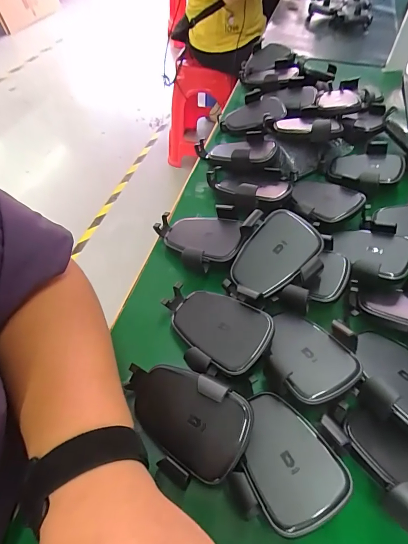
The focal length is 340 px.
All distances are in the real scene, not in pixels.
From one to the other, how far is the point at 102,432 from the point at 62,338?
3.27 inches

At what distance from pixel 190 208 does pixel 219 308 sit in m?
0.211

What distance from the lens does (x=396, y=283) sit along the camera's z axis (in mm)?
370

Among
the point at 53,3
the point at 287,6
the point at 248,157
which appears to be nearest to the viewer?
the point at 248,157

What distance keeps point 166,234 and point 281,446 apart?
0.272m

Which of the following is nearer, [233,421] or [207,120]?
[233,421]

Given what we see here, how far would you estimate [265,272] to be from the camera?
1.310 feet

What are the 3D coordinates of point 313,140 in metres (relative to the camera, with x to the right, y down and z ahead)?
(0.169, -0.202, 0.517)

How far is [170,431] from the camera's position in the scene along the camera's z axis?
278mm

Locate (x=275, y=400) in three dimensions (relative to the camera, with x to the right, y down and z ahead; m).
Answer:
(0.064, 0.116, 0.303)

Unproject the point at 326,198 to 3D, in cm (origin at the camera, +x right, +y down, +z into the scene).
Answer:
(16.6, -10.0, 45.6)

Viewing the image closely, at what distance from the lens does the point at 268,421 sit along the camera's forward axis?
289mm

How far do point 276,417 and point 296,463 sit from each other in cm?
4.0

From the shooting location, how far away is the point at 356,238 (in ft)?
1.363

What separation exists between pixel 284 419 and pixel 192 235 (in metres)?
0.232

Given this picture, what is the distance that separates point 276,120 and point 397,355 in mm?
400

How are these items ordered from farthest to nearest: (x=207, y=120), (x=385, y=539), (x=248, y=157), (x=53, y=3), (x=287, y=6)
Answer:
(x=53, y=3), (x=207, y=120), (x=287, y=6), (x=248, y=157), (x=385, y=539)

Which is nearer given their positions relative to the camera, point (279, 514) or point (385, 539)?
point (279, 514)

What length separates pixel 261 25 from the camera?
4.229ft

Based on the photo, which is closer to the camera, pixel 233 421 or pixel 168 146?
pixel 233 421

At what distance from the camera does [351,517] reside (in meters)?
0.270

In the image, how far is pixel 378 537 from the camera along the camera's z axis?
264 millimetres

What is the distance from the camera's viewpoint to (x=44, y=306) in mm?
264
